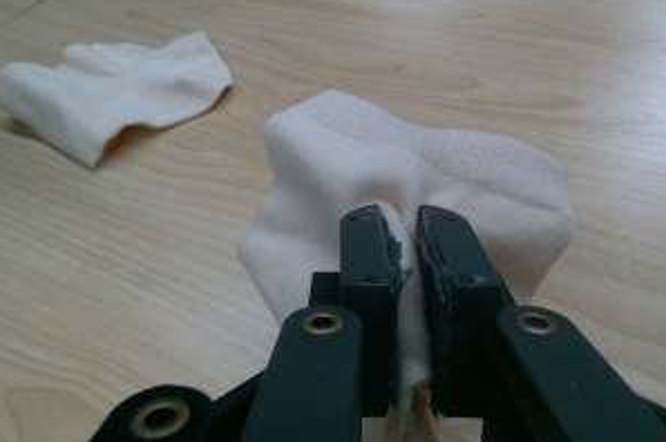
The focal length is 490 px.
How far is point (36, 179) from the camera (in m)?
0.244
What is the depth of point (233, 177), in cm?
22.9
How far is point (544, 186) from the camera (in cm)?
10.7
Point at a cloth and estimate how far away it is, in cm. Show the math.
Location: (117, 85)
Opposite edges: (26, 123), (223, 63)
Size in pixels = sqrt((223 - 26)^2 + (123 - 63)^2) = 206 px
True size: about 10.8 cm
Depth = focal length * true size / size in pixels = 490 * 10.8 / 206 = 25.7 cm
